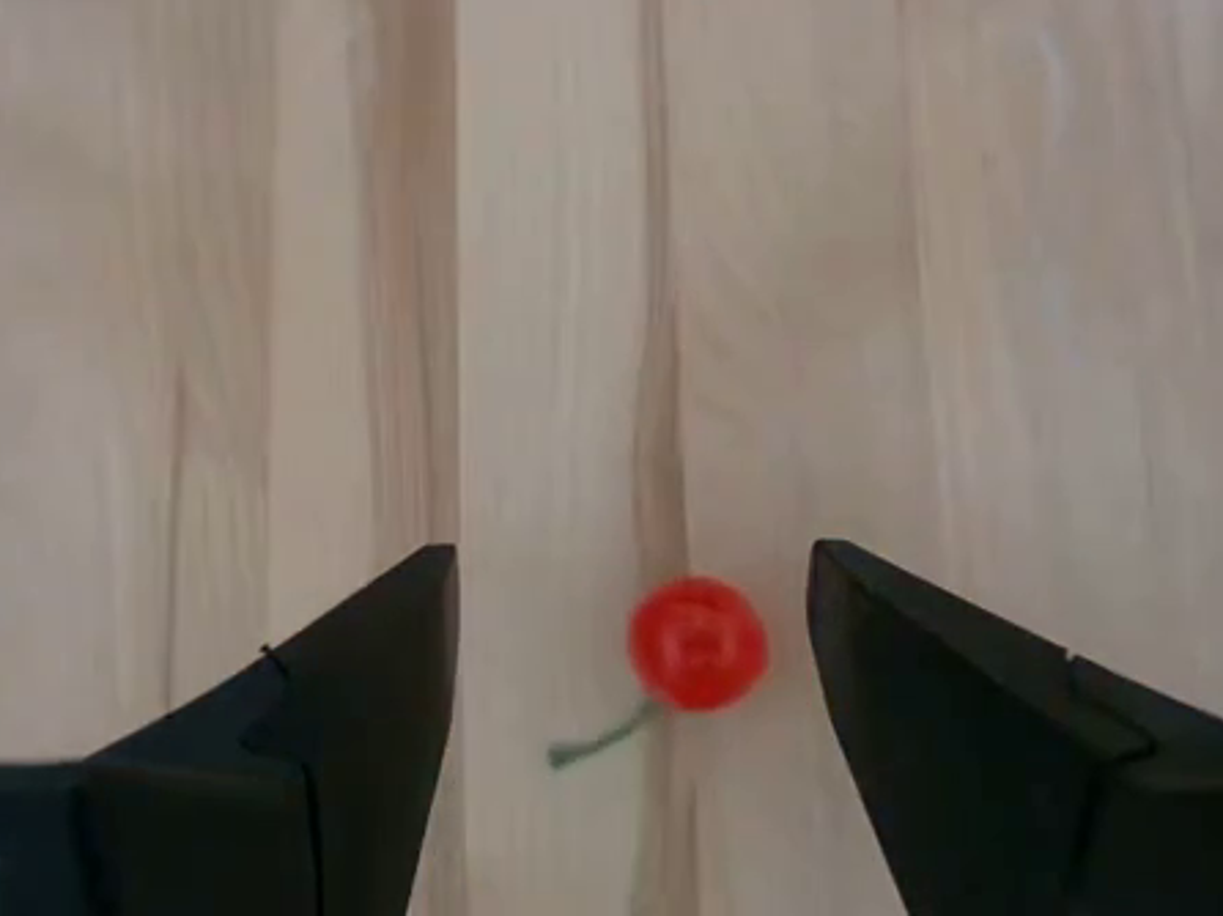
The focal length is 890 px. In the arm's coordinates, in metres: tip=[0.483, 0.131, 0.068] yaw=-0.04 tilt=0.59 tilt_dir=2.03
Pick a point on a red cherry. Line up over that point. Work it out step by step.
Red cherry: pixel (700, 645)
Spot straight below the gripper: (695, 576)
Error right in the image ≈ 0.002 m
Error up in the image ≈ -0.013 m
Image right, in the arm's axes = (cos(yaw), sin(yaw)) = (cos(-0.04), sin(-0.04)) = (0.999, -0.040)
Image up, in the arm's axes = (-sin(yaw), cos(yaw)) = (0.040, 0.999)
Move = error right × image right + error up × image up = 0.002 × (0.999, -0.040) + (-0.013) × (0.040, 0.999) = (0.001, -0.013) m
Target = tip + move = (0.483, 0.131) + (0.001, -0.013) = (0.484, 0.118) m
Distance to move = √(0.001² + (-0.013)²) = 0.013 m
Lined up before moving (within 0.02 m)? 0.013 < 0.02, so yes
